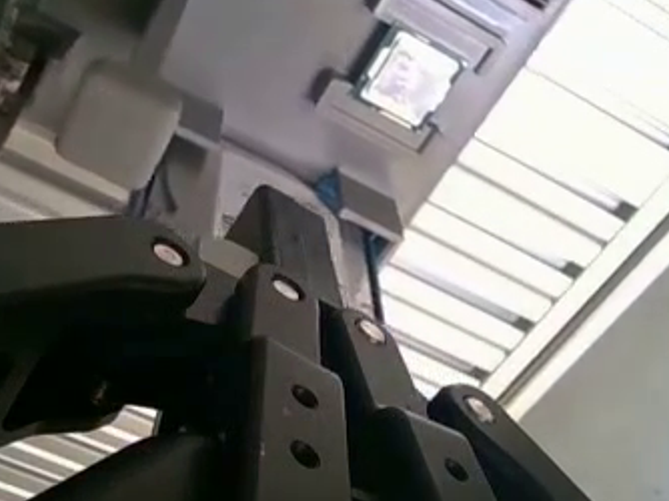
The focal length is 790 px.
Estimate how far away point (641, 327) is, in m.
1.251
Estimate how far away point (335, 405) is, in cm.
9.4
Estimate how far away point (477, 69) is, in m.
0.335
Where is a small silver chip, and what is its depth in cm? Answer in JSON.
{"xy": [407, 79], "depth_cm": 33.4}
